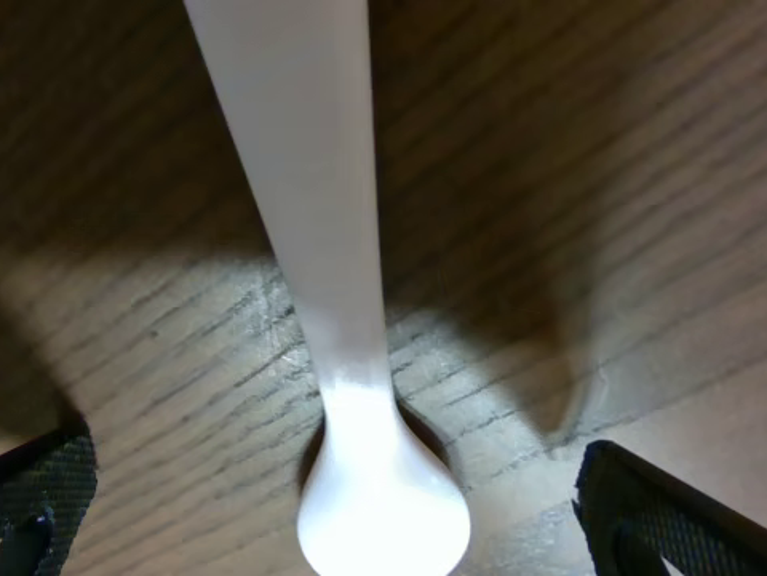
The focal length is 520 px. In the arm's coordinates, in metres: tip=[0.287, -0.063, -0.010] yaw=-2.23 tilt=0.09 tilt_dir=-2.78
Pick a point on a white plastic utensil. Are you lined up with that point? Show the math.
White plastic utensil: pixel (384, 522)
Where the gripper would land: (328, 468)
Error right in the picture ≈ 0.011 m
Error up in the picture ≈ -0.013 m
Picture right, in the arm's axes = (cos(yaw), sin(yaw)) = (cos(-2.23), sin(-2.23)) = (-0.612, -0.790)
Picture up, in the arm's axes = (-sin(yaw), cos(yaw)) = (0.790, -0.612)
Move = error right * picture right + error up * picture up = 0.011 * (-0.612, -0.790) + (-0.013) * (0.790, -0.612) = (-0.017, -0.001) m
Goal = tip + move = (0.287, -0.063) + (-0.017, -0.001) = (0.270, -0.064) m
Length of the move = sqrt((-0.017)^2 + (-0.001)^2) = 0.017 m
Lined up (within 0.02 m)? 0.017 < 0.02, so yes
